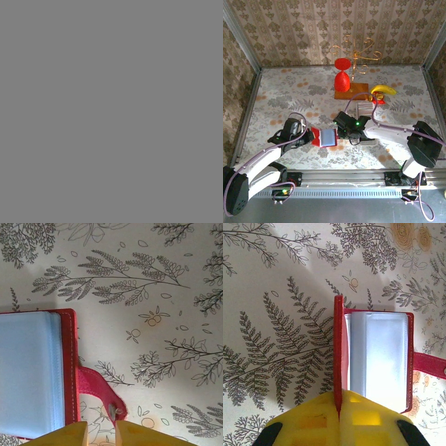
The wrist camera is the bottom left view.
Q1. Determine if the sleeves at (20, 374) is positioned left of the end effector. Answer yes or no.
A1. yes

Q2. Is the gripper going to be short of the sleeves at (20, 374) even after moving 50 millimeters in the direction it points? Answer yes or no.
A2. yes

